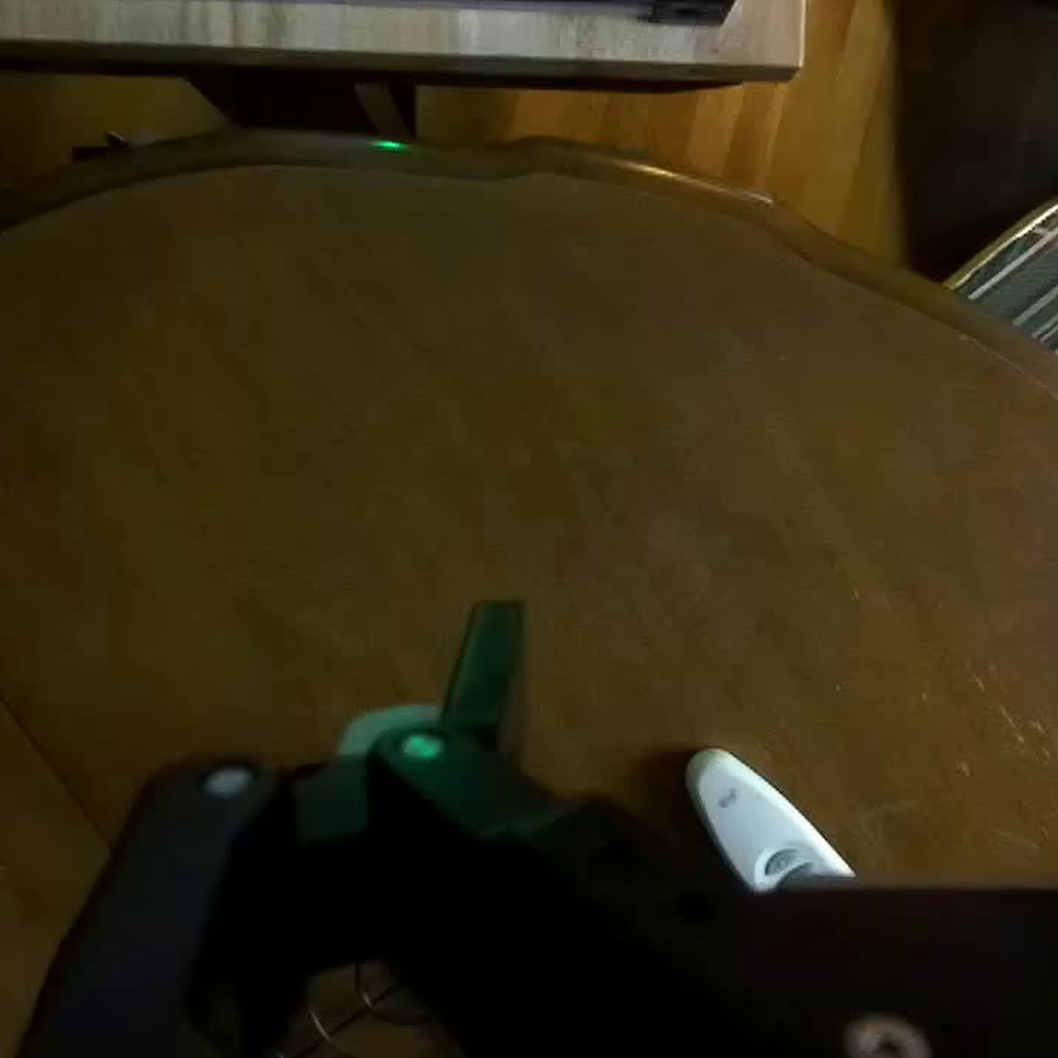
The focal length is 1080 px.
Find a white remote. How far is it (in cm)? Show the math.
Position in the image: (773, 847)
Endpoints: (726, 859), (788, 801)
Span in pixels = sqrt((788 - 726)**2 + (859 - 801)**2) = 85 px
Physical span ~ 4.4 cm
Distance from the camera = focal length * physical span / span in pixels = 1080 * 4.4 / 85 = 55.9 cm
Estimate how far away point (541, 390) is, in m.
0.549
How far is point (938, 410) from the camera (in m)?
0.564
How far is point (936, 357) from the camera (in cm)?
56.1
